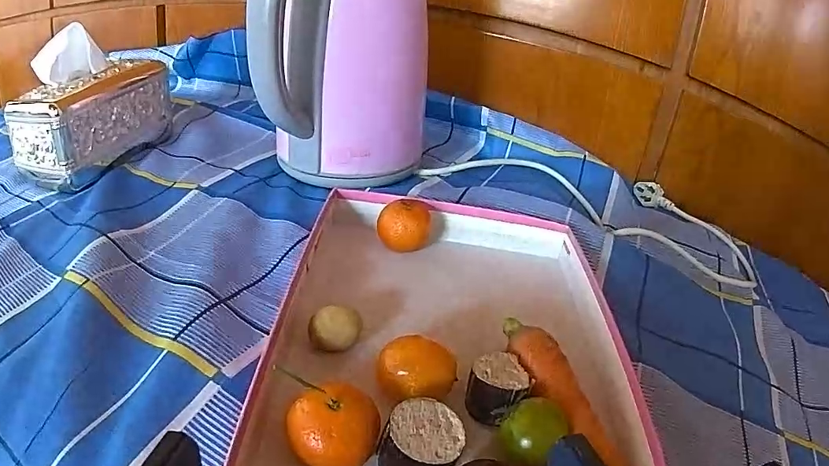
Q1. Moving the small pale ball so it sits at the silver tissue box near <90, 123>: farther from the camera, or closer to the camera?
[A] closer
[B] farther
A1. [B]

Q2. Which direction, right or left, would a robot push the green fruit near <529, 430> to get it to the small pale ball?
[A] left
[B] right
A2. [A]

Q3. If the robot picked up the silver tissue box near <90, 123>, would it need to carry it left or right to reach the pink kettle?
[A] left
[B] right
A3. [B]

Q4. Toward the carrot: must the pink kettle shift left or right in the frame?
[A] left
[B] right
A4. [B]

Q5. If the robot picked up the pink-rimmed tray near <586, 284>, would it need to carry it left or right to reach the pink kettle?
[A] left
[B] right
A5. [A]

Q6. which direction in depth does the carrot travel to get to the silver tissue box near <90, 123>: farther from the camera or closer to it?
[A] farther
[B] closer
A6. [A]

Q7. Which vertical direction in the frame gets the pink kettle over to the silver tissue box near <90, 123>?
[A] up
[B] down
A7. [B]

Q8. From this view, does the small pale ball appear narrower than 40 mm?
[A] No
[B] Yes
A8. [B]

